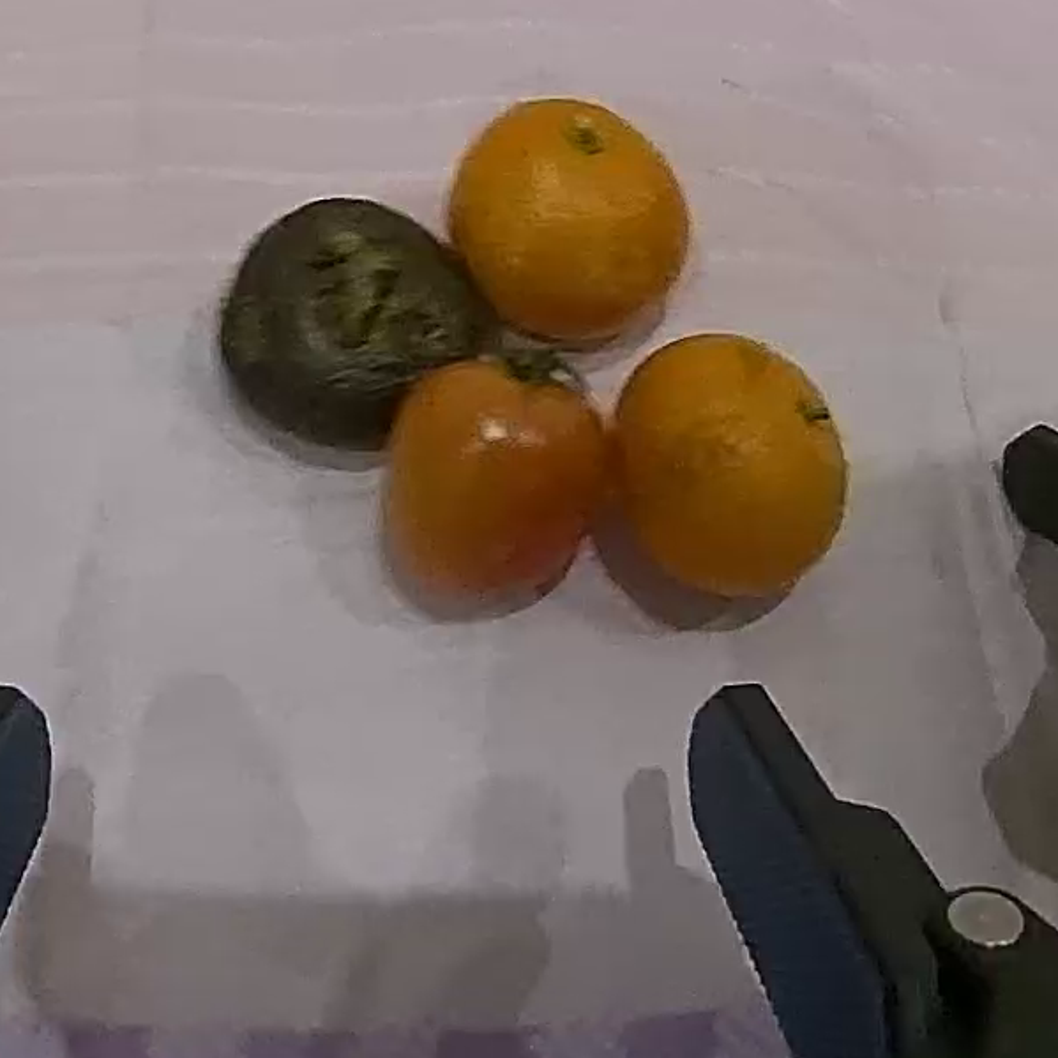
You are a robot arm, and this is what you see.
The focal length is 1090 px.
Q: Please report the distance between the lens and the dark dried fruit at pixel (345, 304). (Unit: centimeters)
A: Roughly 16.0cm.
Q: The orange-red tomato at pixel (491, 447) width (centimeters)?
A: My estimate is 2.9cm.
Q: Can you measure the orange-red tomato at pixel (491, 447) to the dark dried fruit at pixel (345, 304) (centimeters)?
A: The distance is about 3.4cm.
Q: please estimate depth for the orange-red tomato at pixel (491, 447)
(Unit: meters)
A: It's 0.142m away.
